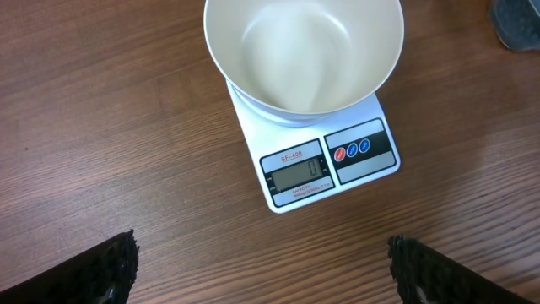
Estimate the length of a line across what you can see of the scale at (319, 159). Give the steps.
Physical size ≈ 15.0 cm
Opposite edges: (250, 150), (380, 104)
Size in the image = √((380 - 250)² + (150 - 104)²) = 138 px
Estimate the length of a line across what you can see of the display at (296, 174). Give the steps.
Physical size ≈ 5.1 cm
Opposite edges: (274, 183), (319, 166)
Size in the image = √((319 - 274)² + (183 - 166)²) = 48 px
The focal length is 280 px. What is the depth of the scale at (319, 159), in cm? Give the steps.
Distance = focal length · physical size / size in the image = 280 · 15.0 / 138 = 30.4 cm
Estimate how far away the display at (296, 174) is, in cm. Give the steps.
Distance = focal length · physical size / size in the image = 280 · 5.1 / 48 = 29.8 cm
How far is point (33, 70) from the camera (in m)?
0.321
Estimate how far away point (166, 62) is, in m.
0.326
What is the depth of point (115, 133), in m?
0.310
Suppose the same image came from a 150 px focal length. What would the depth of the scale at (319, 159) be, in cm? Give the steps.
Distance = focal length · physical size / size in the image = 150 · 15.0 / 138 = 16.3 cm
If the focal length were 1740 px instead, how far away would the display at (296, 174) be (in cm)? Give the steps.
Distance = focal length · physical size / size in the image = 1740 · 5.1 / 48 = 184.9 cm
